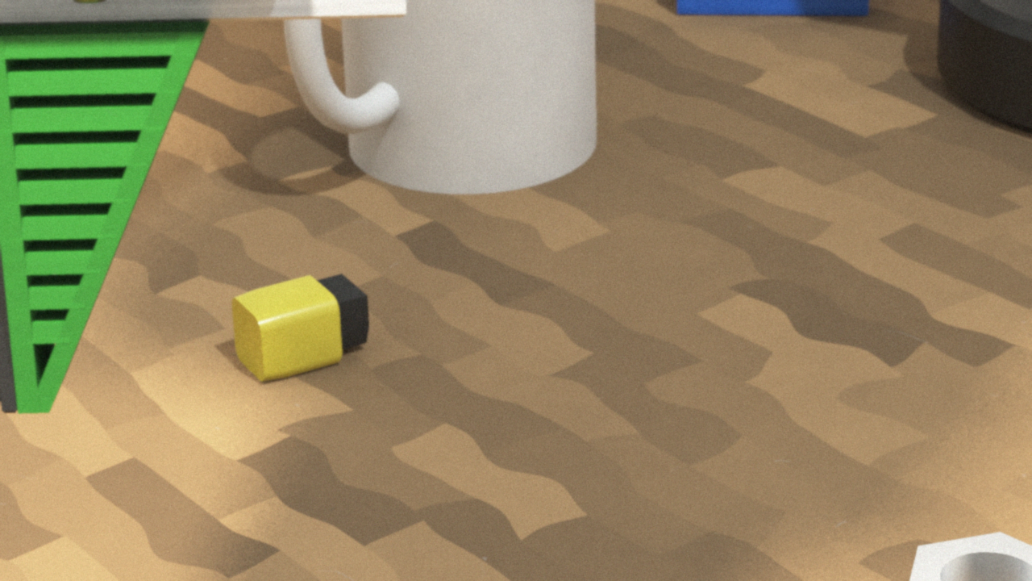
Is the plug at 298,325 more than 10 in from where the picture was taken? Yes
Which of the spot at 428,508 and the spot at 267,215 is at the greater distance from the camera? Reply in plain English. That's the spot at 267,215.
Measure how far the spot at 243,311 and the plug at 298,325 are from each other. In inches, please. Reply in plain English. Approximately 0.6 in.
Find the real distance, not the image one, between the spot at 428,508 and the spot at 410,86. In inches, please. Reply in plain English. The distance is about 7.1 in.
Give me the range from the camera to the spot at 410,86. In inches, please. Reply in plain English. The depth is 28.6 in.
